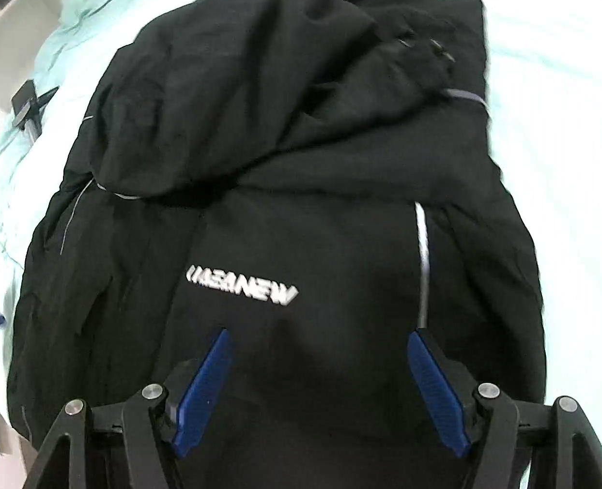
Q1. How far is the surface at (88, 97) beyond the surface at (444, 134) as seen from the camera? Tell me briefly.
A1. 23.2 cm.

Q2. Which is farther away in this picture, the surface at (525, 422) or the surface at (154, 351)? Tell me briefly.
A2. Farther: the surface at (154, 351)

Q3. Say the depth of the surface at (210, 208). Tell me briefly.
A3. The camera is 22.3 cm from the surface at (210, 208).

Q4. What's the range from the camera to the surface at (148, 266)? Tell me briefly.
A4. Looks like 22.8 cm.

Q5. Say the depth of the surface at (422, 311). Tell me briefly.
A5. Maybe 15.9 cm.

